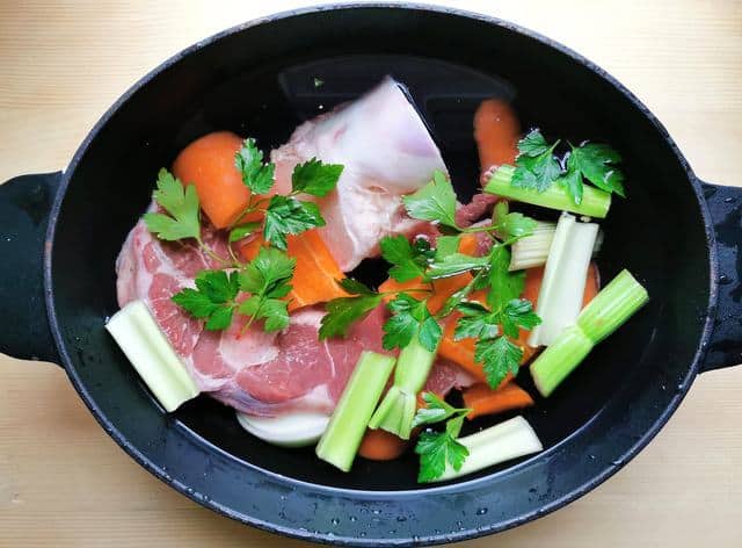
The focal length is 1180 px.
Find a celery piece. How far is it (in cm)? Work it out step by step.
Pixel: (564, 279)
Endpoints: (545, 344), (580, 223)
Apparent size = √((580 − 545)² + (344 − 223)²) = 126 px
Physical size ≈ 5.7 cm
Distance = focal length × physical size ÷ apparent size = 1180 × 5.7 ÷ 126 = 53.4 cm
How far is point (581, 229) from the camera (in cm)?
53.3
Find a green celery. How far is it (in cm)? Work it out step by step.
Pixel: (550, 195)
Endpoints: (487, 182), (609, 208)
Apparent size = √((609 − 487)² + (208 − 182)²) = 125 px
Physical size ≈ 5.6 cm
Distance = focal length × physical size ÷ apparent size = 1180 × 5.6 ÷ 125 = 52.9 cm
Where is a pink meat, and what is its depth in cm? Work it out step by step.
Pixel: (232, 352)
Endpoints: (116, 266), (341, 391)
Apparent size = √((341 − 116)² + (391 − 266)²) = 257 px
Physical size ≈ 11.7 cm
Distance = focal length × physical size ÷ apparent size = 1180 × 11.7 ÷ 257 = 53.7 cm
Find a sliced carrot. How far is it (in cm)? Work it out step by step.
Pixel: (306, 269)
Endpoints: (256, 236), (346, 296)
Apparent size = √((346 − 256)² + (296 − 236)²) = 108 px
Physical size ≈ 4.9 cm
Distance = focal length × physical size ÷ apparent size = 1180 × 4.9 ÷ 108 = 53.5 cm
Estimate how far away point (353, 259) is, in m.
0.535
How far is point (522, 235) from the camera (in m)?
0.515
